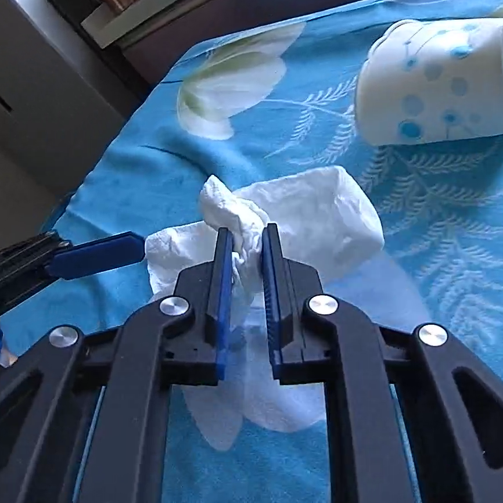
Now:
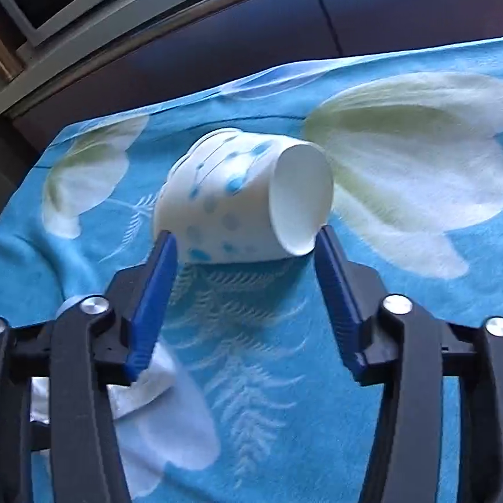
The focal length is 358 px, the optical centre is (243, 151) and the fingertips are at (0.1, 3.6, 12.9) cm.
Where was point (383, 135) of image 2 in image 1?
out of view
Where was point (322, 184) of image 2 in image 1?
out of view
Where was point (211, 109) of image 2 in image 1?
[378, 13]
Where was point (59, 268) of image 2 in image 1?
[210, 168]
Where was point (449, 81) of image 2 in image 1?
out of view
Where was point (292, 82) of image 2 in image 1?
out of view
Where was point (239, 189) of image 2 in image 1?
[467, 53]
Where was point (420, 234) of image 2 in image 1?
out of view
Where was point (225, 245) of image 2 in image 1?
[447, 115]
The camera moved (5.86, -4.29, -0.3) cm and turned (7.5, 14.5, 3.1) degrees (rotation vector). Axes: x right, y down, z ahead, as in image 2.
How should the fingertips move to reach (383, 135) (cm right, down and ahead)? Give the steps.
In image 1: out of view, so can't triangulate
Depth ≈ 18.9 cm
Right of the camera ≈ 7.8 cm
Down from the camera ≈ -0.9 cm
From the fingertips = (right, down, depth) − fingertips = (7.8, -0.9, 18.9) − (0.1, 3.6, 12.9) = (7.7, -4.5, 6.0) cm
Between the fingers? no
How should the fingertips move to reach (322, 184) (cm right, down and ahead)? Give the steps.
In image 1: out of view, so can't triangulate
Depth ≈ 16.9 cm
Right of the camera = (x − centre x) × depth / focal length = (322 − 243) × 16.9 / 358 = 3.7 cm
Down from the camera = (y − centre y) × depth / focal length = (184 − 151) × 16.9 / 358 = 1.6 cm
From the fingertips = (right, down, depth) − fingertips = (3.7, 1.6, 16.9) − (0.1, 3.6, 12.9) = (3.6, -2.0, 4.0) cm
Between the fingers? no
